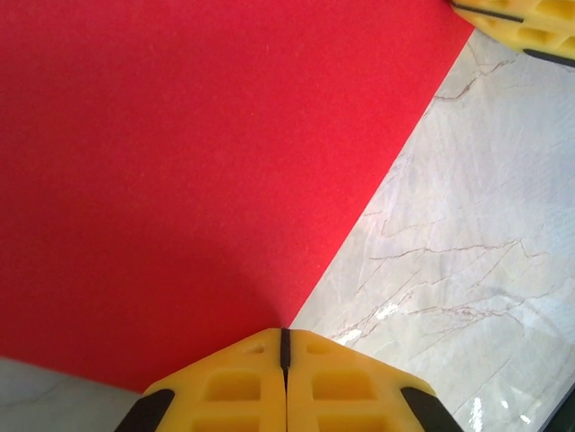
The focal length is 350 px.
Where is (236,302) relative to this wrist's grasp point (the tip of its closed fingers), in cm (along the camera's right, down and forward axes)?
(-1.2, -1.5, -1.0)

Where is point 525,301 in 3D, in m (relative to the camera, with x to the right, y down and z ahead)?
(0.130, 0.045, 0.187)

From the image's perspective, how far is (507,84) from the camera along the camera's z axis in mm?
135

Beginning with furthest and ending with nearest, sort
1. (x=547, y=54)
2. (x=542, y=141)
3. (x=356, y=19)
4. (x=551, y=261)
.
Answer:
(x=551, y=261), (x=542, y=141), (x=547, y=54), (x=356, y=19)

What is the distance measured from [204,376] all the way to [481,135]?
126 millimetres

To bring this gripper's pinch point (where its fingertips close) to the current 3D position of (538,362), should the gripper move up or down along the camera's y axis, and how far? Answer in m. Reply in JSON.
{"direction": "down", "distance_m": 0.055}

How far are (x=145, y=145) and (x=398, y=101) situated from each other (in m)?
0.07

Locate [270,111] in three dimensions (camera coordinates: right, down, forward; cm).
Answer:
(-0.3, -2.3, 7.8)

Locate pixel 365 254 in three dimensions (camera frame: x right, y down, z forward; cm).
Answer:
(2.5, 1.1, 10.7)

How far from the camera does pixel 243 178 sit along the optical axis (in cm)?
7.8

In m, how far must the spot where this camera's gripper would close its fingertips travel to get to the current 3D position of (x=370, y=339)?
0.04

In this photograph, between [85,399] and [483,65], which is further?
[483,65]

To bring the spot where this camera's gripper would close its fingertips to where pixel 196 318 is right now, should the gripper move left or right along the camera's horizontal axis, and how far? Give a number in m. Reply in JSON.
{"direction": "left", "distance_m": 0.020}

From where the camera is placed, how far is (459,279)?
14.3cm

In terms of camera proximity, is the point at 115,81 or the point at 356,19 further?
the point at 356,19

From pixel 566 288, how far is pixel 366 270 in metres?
0.19

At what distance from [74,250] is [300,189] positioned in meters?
0.05

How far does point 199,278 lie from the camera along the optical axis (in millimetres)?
76

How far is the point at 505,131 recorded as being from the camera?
142 mm

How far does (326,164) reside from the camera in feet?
0.30

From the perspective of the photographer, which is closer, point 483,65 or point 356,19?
point 356,19

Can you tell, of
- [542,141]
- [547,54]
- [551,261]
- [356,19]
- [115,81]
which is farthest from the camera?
[551,261]

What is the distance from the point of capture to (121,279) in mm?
67

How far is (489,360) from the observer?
0.573ft

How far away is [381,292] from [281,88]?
7.2 centimetres

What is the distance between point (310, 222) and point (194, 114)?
0.130ft

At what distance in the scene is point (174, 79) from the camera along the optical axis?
6.5cm
